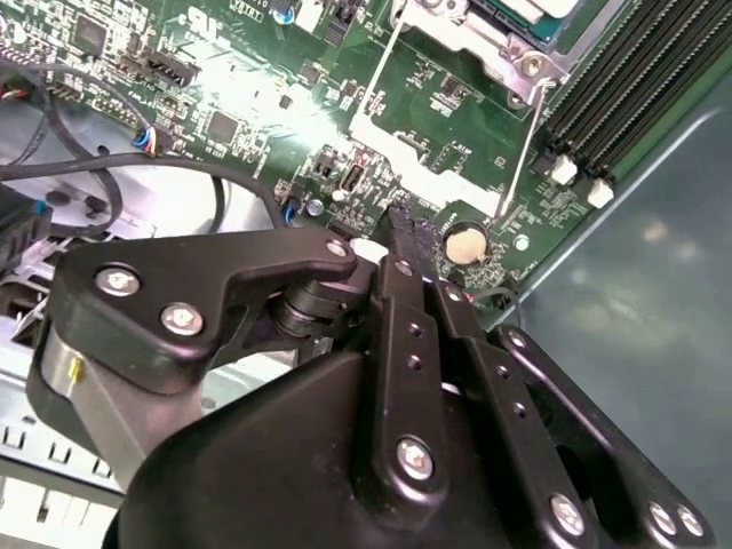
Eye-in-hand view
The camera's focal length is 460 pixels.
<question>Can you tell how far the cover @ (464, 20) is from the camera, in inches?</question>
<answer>6.4 in</answer>
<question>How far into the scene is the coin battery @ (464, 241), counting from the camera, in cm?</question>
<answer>21.6 cm</answer>
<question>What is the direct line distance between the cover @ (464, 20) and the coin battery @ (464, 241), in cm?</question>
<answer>9.4 cm</answer>
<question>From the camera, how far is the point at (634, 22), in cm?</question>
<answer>16.5 cm</answer>
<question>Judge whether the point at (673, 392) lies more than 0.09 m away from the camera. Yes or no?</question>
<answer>Yes</answer>
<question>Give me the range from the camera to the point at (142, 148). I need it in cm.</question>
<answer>18.3 cm</answer>
